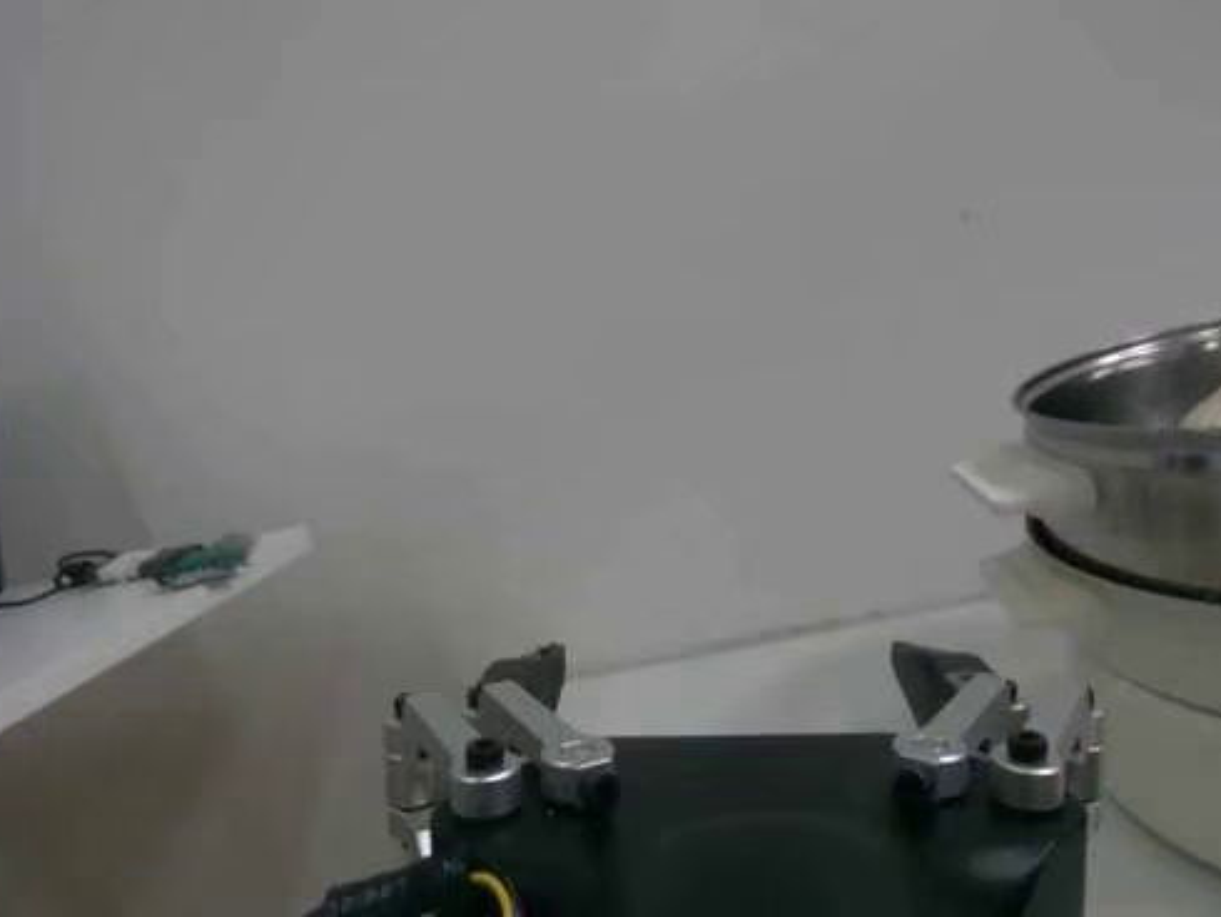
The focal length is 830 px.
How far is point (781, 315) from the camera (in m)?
0.697
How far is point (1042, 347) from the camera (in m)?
0.689
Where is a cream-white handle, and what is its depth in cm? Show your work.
Pixel: (1020, 482)
Opposite edges: (955, 476), (1092, 484)
Span in the image = sqrt((1092 - 955)**2 + (484 - 476)**2) = 137 px
Physical span ~ 6.8 cm
Depth = focal length * physical span / span in the image = 830 * 6.8 / 137 = 41.2 cm
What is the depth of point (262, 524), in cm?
77.2
